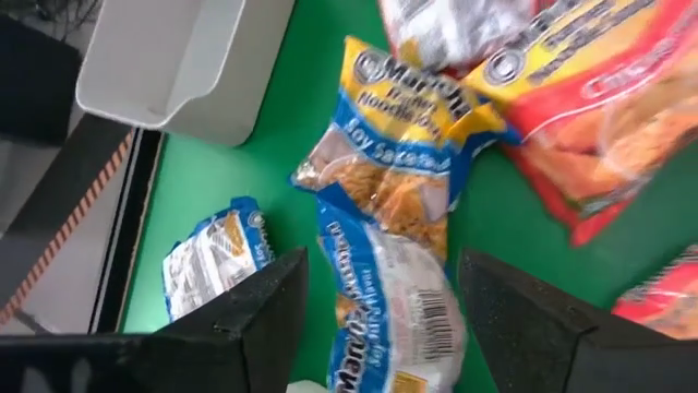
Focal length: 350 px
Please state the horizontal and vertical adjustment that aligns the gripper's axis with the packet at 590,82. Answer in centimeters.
10.9 centimeters to the right and 5.1 centimeters up.
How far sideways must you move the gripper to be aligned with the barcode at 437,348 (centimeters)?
3.4 centimeters to the right.
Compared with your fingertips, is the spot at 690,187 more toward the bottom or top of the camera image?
Top.
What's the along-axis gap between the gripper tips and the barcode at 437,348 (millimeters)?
Approximately 48 millimeters.
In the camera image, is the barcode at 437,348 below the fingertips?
Yes.
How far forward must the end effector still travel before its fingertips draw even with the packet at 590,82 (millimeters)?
Approximately 88 millimeters.
